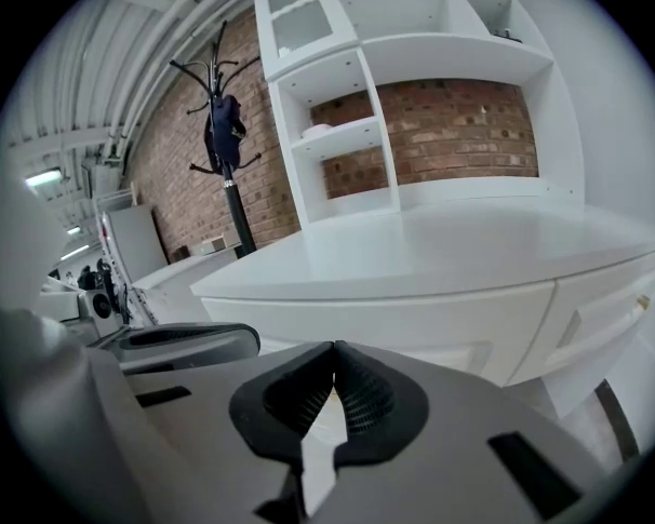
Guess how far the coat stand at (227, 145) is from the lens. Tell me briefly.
Roughly 466 millimeters from the viewpoint.
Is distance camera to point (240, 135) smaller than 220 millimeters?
No
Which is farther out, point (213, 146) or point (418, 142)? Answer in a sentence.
Point (418, 142), it's more distant.
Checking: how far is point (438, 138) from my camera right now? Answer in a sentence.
The depth is 503 millimeters.
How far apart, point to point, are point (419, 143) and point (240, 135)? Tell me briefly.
Somewhere around 728 millimeters.
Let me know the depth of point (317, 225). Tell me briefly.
About 504 millimeters from the camera.
